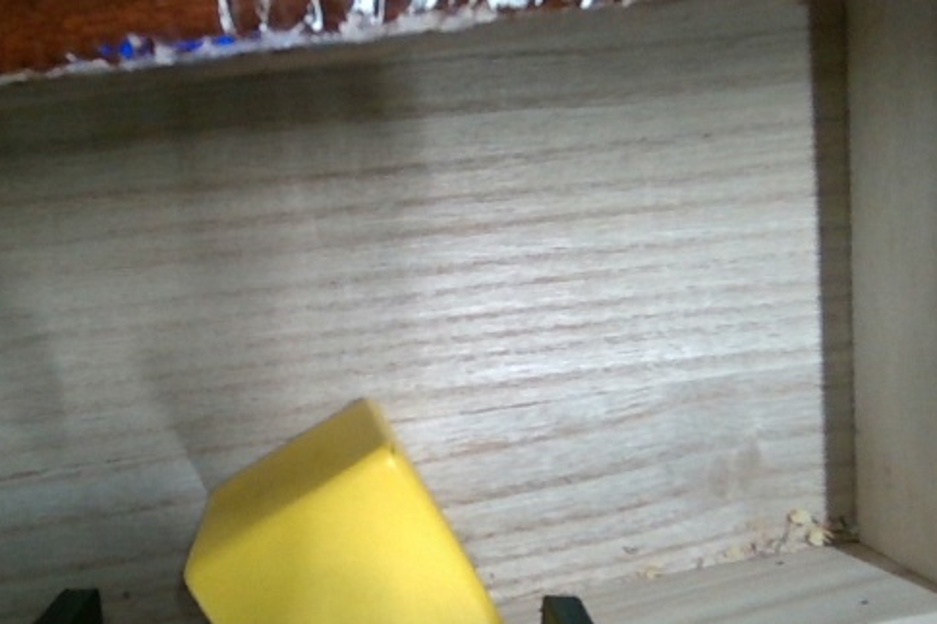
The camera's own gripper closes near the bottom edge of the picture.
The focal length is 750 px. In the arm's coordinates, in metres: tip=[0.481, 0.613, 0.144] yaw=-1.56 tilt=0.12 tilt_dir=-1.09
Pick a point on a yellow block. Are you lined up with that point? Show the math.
Yellow block: pixel (340, 574)
Spot straight below the gripper: (328, 613)
Offset right in the image ≈ 0.002 m
Offset up in the image ≈ 0.015 m
Image right, in the arm's axes = (cos(yaw), sin(yaw)) = (cos(-1.56), sin(-1.56)) = (0.011, -1.000)
Image up, in the arm's axes = (-sin(yaw), cos(yaw)) = (1.000, 0.011)
Move = offset right · image right + offset up · image up = 0.002 · (0.011, -1.000) + 0.015 · (1.000, 0.011) = (0.015, -0.002) m
Target = tip + move = (0.481, 0.613) + (0.015, -0.002) = (0.496, 0.611) m
Length of the move = √(0.015² + (-0.002)²) = 0.015 m
Lined up (within 0.02 m)? 0.015 < 0.02, so yes
